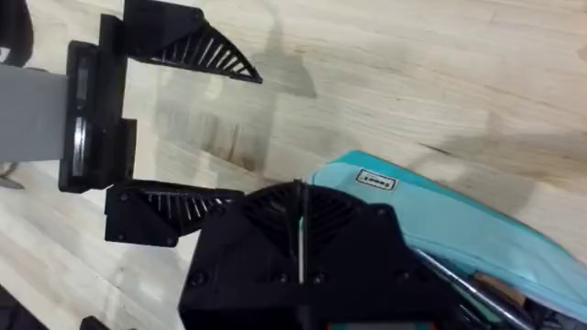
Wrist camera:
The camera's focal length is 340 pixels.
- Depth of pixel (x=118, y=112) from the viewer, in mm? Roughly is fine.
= 244
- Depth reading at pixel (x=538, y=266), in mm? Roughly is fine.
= 235
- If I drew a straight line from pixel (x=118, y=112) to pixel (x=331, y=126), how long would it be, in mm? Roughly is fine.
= 197
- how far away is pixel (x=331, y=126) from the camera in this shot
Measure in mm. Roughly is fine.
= 351
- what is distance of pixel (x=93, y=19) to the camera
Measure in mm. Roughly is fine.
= 504
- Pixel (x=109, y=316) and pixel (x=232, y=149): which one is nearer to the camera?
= pixel (x=232, y=149)
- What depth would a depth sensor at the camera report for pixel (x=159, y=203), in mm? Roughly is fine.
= 256
